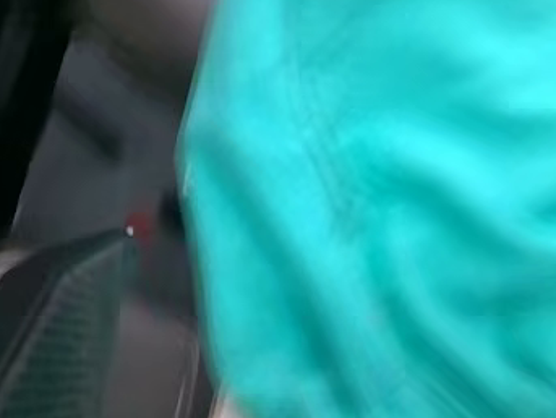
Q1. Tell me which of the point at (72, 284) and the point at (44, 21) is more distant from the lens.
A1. point at (44, 21)

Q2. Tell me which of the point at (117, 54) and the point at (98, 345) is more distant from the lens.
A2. point at (117, 54)

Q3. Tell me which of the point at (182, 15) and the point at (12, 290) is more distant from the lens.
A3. point at (182, 15)

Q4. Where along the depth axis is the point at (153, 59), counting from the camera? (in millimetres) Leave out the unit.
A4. 382

